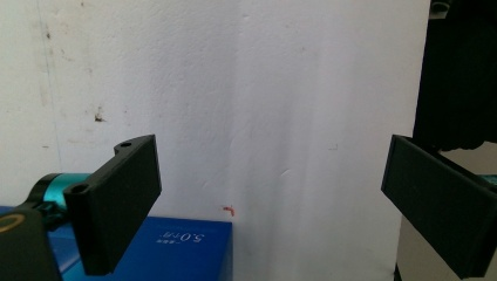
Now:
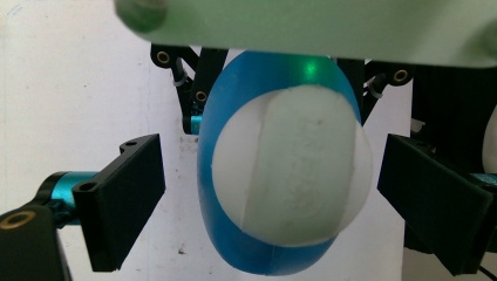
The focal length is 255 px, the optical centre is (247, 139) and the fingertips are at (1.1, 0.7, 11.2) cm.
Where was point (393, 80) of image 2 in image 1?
out of view
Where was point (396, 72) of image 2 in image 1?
out of view
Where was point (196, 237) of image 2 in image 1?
[116, 96]
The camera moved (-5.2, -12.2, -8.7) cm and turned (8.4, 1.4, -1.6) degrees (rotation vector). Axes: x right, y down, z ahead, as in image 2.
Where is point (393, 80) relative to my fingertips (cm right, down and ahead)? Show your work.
Same point in image 1: out of view, so can't triangulate
Estimated depth ≈ 14.3 cm
Right of the camera = (x - centre x) · depth / focal length = (393 - 247) · 14.3 / 255 = 8.2 cm
Down from the camera = (y - centre y) · depth / focal length = (80 - 139) · 14.3 / 255 = -3.3 cm
From the fingertips = (right, down, depth) - fingertips = (8.2, -3.3, 14.3) - (1.1, 0.7, 11.2) = (7.1, -4.0, 3.1) cm
Between the fingers? no
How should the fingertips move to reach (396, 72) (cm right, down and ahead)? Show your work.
Same point in image 1: out of view, so can't triangulate
Estimated depth ≈ 14.0 cm
Right of the camera ≈ 8.3 cm
Down from the camera ≈ -3.8 cm
From the fingertips = (right, down, depth) - fingertips = (8.3, -3.8, 14.0) - (1.1, 0.7, 11.2) = (7.2, -4.5, 2.8) cm
Between the fingers? no
